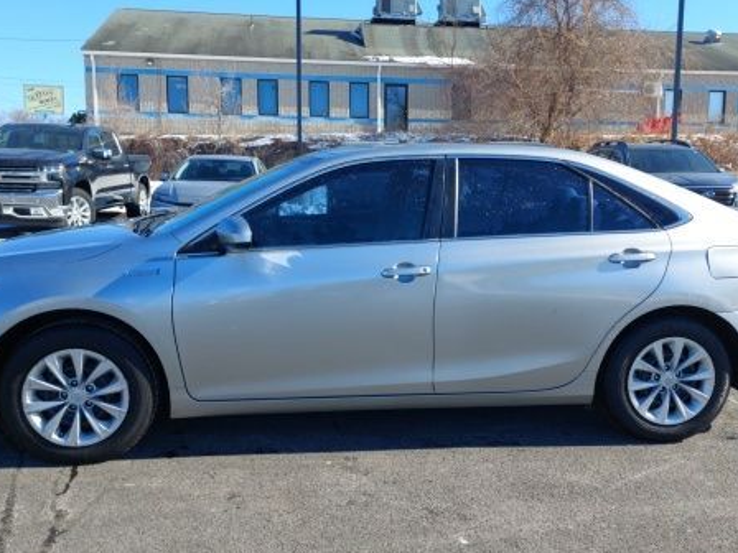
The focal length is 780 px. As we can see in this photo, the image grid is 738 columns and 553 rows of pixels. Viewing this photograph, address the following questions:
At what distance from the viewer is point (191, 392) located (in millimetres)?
3879

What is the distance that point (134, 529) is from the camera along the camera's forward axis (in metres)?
3.30

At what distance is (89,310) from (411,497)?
1770mm

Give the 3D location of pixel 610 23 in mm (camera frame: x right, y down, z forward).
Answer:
(6882, -7210, 22236)

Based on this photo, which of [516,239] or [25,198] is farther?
[25,198]

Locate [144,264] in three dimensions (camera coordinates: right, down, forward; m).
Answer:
(-1.10, -0.06, 3.82)

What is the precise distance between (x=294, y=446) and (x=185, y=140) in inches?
1108

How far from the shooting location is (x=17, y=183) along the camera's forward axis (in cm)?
1167

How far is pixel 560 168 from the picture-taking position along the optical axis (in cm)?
423

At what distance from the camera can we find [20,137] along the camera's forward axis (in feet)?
42.9

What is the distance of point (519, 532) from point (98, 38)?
3908 cm

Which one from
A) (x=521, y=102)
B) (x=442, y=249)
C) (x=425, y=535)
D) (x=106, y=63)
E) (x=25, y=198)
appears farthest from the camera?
(x=106, y=63)

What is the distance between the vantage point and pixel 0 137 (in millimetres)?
13026

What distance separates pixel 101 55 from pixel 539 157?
3611 cm

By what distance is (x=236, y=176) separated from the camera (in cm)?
1337

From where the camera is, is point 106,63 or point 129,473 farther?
point 106,63

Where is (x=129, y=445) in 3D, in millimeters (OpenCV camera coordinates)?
(-1195, 842, 3900)

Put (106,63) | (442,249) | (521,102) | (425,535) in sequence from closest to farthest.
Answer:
(425,535)
(442,249)
(521,102)
(106,63)

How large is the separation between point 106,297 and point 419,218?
5.25 feet

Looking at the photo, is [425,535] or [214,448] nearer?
[425,535]

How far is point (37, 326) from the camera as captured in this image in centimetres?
381

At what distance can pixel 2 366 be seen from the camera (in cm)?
384

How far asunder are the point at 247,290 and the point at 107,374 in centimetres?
81
